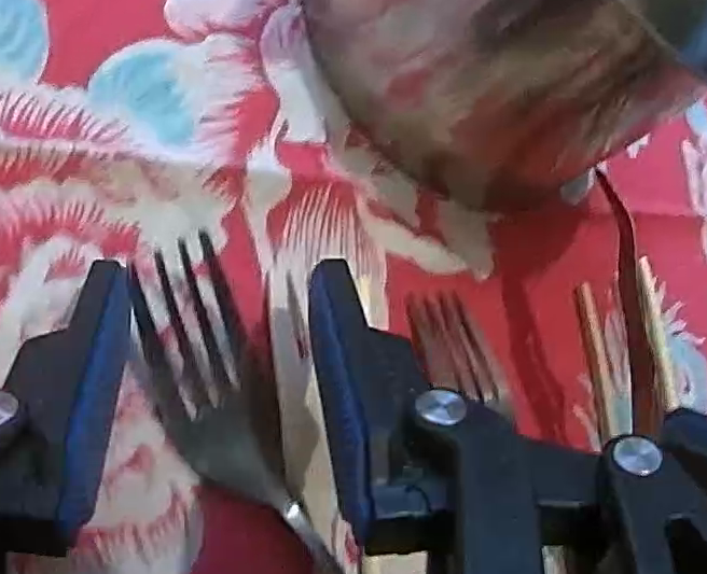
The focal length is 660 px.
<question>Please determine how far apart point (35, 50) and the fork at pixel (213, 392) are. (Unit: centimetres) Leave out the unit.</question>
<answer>8.6</answer>
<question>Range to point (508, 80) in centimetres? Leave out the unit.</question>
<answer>14.8</answer>
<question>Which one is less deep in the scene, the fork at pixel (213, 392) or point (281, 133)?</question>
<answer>fork at pixel (213, 392)</answer>
